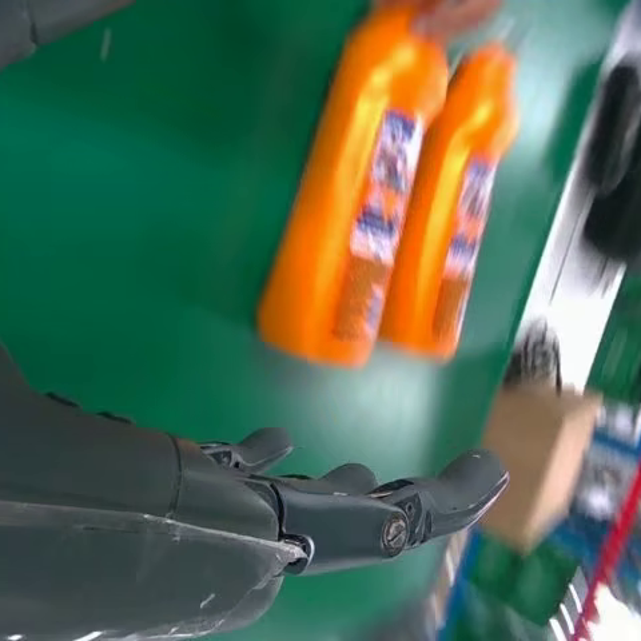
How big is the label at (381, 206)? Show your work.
True size: about 16.1 cm
Edge pixels: (350, 339), (404, 114)
Size in the image = sqrt((404 - 350)^2 + (339 - 114)^2) = 231 px
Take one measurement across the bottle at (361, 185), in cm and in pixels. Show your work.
True size: about 7.5 cm
Edge pixels: (306, 167), (406, 200)
Size in the image = sqrt((406 - 306)^2 + (200 - 167)^2) = 105 px
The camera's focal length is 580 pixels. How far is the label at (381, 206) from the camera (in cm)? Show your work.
Depth = focal length * true size / size in the image = 580 * 16.1 / 231 = 40.4 cm
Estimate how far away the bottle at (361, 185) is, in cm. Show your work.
Depth = focal length * true size / size in the image = 580 * 7.5 / 105 = 41.4 cm
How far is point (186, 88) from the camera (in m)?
0.334
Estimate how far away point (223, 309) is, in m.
0.410
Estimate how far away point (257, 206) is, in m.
0.403
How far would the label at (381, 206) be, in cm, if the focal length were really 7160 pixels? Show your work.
Depth = focal length * true size / size in the image = 7160 * 16.1 / 231 = 499.0 cm
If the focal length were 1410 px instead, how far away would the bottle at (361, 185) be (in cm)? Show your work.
Depth = focal length * true size / size in the image = 1410 * 7.5 / 105 = 100.7 cm
